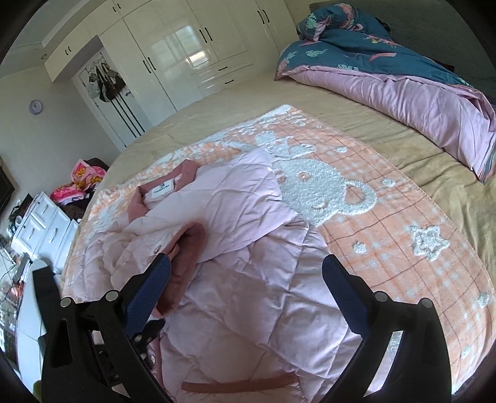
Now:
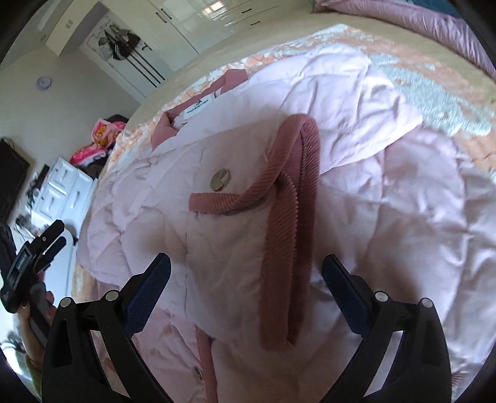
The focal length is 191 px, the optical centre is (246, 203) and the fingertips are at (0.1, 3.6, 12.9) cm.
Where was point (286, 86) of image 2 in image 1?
[208, 197]
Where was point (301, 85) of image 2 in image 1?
[214, 199]
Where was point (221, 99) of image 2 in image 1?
[173, 196]
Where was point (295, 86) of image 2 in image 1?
[212, 198]
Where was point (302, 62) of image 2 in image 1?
[223, 174]
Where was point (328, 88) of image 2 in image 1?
[226, 204]
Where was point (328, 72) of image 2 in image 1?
[232, 188]
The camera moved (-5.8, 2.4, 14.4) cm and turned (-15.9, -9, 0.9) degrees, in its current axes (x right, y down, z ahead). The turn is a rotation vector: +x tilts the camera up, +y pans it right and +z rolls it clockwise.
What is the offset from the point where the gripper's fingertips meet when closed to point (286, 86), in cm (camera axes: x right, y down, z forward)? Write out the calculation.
In image 1: (208, 197)
Lens distortion: too large to triangulate
Depth by eye: about 16.6 cm
Right of the camera: about 4.1 cm
Down from the camera: about -12.0 cm
From the fingertips = (right, down, depth) - fingertips = (4.1, -12.0, 16.6) - (0.1, 3.6, 12.9) = (4.0, -15.6, 3.7) cm
Between the fingers? no
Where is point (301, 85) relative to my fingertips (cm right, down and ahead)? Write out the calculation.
In image 1: (214, 199)
Lens distortion: too large to triangulate
Depth by eye: about 15.6 cm
Right of the camera: about 5.3 cm
Down from the camera: about -11.6 cm
From the fingertips = (right, down, depth) - fingertips = (5.3, -11.6, 15.6) - (0.1, 3.6, 12.9) = (5.2, -15.2, 2.7) cm
Between the fingers? no
